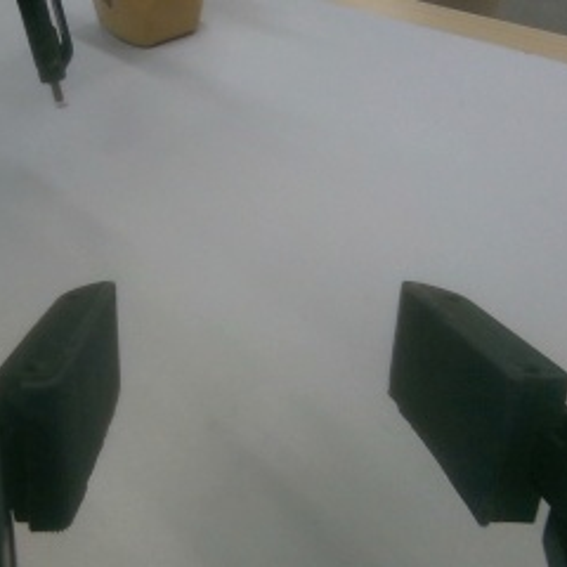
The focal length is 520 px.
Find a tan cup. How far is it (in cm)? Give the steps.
Pixel: (133, 27)
Edges: (102, 23), (197, 23)
Span in pixels = 197 − 102 = 95 px
True span ≈ 6.7 cm
Distance from the camera = focal length × true span ÷ span in pixels = 520 × 6.7 ÷ 95 = 36.7 cm
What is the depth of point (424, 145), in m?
0.262
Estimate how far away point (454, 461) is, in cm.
8.1
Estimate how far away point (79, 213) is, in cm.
23.9
